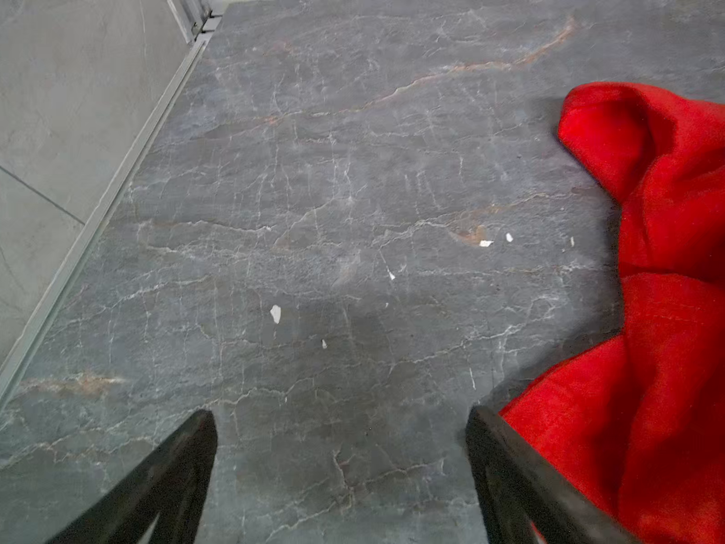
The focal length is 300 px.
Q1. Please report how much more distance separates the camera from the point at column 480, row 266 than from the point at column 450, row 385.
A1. 24 millimetres

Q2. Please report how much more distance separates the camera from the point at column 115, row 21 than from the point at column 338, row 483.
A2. 136 millimetres

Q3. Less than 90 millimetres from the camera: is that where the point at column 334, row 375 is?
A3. nope

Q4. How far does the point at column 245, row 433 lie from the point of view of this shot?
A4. 154 millimetres

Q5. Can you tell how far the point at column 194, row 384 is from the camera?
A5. 165 millimetres

